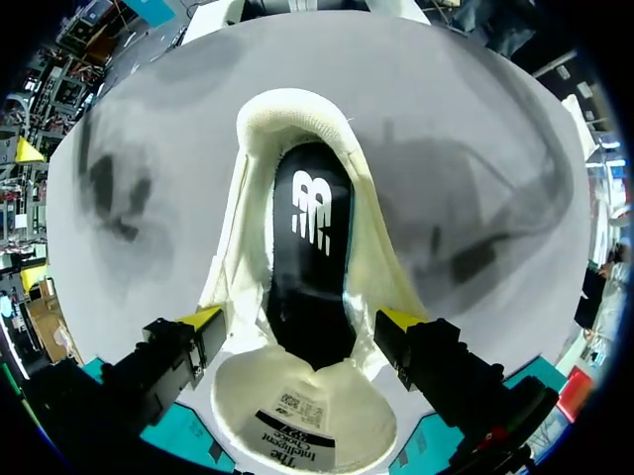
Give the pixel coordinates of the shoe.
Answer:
(297, 129)

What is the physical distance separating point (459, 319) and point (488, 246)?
0.303 feet

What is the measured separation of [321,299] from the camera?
14.9 cm

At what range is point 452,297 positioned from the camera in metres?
0.187

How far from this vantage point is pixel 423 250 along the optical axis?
18.5 centimetres

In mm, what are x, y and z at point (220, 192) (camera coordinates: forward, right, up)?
(191, -88, 44)

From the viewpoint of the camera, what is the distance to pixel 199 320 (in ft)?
0.258

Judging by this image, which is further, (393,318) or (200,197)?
(200,197)

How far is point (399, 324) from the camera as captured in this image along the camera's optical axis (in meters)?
0.077

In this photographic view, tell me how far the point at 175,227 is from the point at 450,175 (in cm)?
29.8

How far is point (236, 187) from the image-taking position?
0.111 m

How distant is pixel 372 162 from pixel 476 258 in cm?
16.0

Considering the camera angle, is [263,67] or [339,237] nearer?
[339,237]

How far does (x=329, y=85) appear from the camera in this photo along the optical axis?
17.2cm

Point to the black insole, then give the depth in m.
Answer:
(311, 247), 0.153 m

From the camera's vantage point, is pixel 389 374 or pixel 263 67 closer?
pixel 263 67

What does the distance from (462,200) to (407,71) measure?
15.7 cm

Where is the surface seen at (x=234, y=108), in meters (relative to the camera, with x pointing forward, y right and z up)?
(0.180, -0.079, 0.135)

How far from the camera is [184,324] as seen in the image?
0.070 m
